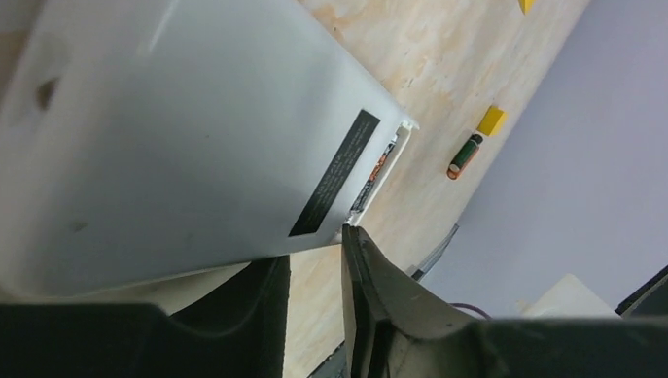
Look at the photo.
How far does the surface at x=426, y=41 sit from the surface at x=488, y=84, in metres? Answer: 0.174 m
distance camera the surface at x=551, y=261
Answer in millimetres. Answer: 743 mm
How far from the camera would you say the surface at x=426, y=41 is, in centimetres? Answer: 16.2 cm
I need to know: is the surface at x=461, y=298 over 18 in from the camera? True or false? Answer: True
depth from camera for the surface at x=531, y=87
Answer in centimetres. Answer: 57.3 cm
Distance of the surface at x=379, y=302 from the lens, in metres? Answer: 0.091 m
